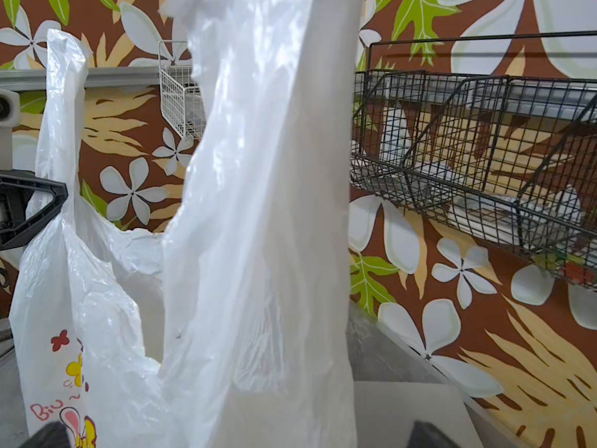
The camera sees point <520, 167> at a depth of 47 centimetres.
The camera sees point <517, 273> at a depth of 50 centimetres.
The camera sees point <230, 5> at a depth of 9 centimetres.
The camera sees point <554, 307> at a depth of 47 centimetres.
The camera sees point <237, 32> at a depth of 9 centimetres.
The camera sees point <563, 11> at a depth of 42 centimetres.
